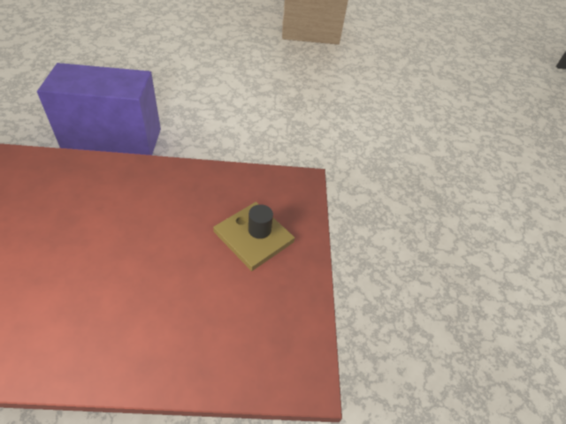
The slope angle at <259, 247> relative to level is 0°.
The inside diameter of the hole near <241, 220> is 2 cm.
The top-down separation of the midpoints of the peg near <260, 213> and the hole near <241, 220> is 5 cm.
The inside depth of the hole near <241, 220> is 1 cm.
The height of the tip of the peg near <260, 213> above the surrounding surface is 5 cm.
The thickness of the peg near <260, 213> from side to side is 5 cm.
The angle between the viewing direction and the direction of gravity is 41°.
